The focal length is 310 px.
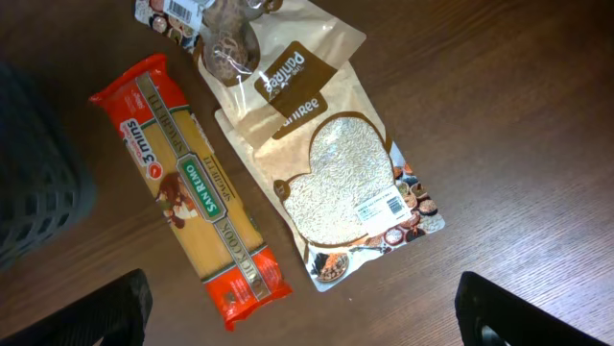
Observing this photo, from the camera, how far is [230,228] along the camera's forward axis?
342mm

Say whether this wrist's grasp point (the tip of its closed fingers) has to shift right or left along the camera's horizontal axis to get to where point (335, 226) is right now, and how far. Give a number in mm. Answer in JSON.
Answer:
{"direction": "right", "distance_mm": 33}

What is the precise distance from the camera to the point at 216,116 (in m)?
0.352

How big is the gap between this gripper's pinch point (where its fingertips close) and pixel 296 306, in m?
0.295

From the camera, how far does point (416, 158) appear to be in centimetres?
34.2

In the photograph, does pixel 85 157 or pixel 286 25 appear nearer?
pixel 286 25

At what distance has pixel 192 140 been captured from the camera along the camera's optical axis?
345 mm

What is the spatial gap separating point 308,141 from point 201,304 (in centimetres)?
23.6

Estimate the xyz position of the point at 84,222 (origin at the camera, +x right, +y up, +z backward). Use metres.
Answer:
(-0.278, -0.063, -0.391)

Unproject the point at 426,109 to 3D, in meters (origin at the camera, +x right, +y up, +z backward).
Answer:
(0.133, 0.069, -0.339)

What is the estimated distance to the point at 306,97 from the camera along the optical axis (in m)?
0.336

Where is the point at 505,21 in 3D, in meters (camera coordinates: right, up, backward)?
(0.213, 0.159, -0.326)

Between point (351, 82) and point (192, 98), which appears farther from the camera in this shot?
point (192, 98)

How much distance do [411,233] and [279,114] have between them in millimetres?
188

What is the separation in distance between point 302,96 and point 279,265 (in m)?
0.194

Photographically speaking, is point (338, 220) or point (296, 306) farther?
point (296, 306)

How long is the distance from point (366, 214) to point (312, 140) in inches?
3.86

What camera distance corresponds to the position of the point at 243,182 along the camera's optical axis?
365 mm

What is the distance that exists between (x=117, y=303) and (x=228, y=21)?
12.20 inches

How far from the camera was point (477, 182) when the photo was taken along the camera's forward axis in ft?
1.101

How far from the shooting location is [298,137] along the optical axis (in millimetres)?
340

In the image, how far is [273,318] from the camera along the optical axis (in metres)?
0.368

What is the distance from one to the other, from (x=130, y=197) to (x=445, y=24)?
416 mm

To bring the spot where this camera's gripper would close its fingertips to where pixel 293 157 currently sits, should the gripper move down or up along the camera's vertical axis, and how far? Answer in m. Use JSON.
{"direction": "up", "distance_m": 0.051}

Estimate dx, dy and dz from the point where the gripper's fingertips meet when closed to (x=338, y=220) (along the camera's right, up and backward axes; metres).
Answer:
(0.036, -0.016, -0.237)
